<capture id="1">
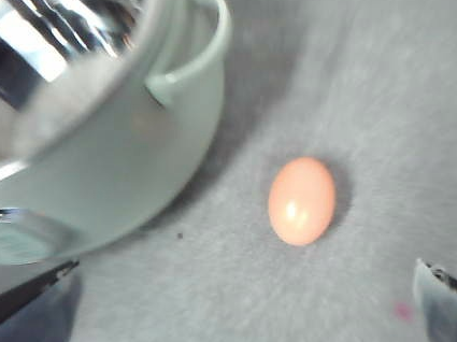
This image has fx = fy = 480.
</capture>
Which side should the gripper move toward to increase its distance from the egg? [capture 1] Left.
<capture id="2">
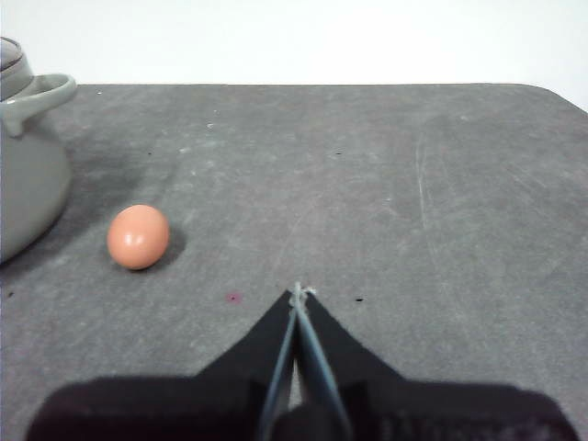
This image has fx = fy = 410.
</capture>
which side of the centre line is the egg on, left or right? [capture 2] Left.
